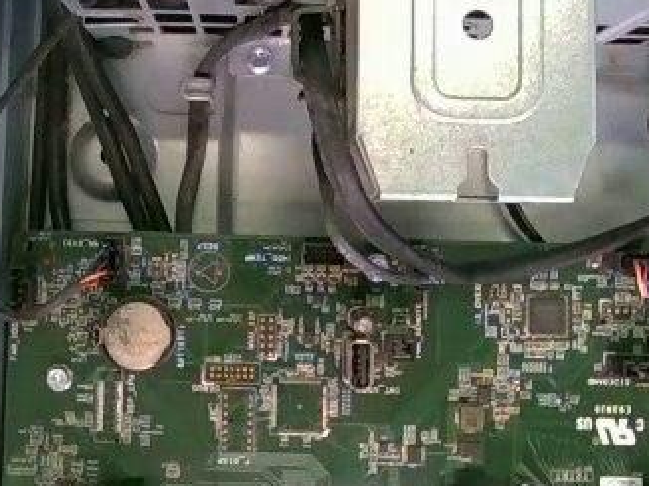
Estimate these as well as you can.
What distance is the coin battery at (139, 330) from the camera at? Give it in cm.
22.9 centimeters from the camera.
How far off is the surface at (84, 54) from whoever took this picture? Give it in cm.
Maybe 23.5 centimeters.
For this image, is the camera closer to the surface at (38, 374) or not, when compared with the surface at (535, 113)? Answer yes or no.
No
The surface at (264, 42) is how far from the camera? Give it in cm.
It's about 24.5 centimeters away.
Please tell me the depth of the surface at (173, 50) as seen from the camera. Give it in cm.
It's about 24.9 centimeters away.
